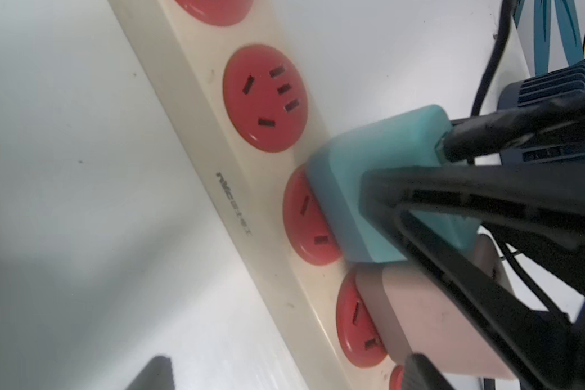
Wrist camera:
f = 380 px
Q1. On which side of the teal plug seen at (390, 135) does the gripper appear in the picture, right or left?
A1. left

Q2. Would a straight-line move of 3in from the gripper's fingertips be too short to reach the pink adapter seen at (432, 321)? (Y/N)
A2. N

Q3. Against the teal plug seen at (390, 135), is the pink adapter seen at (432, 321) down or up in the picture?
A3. down

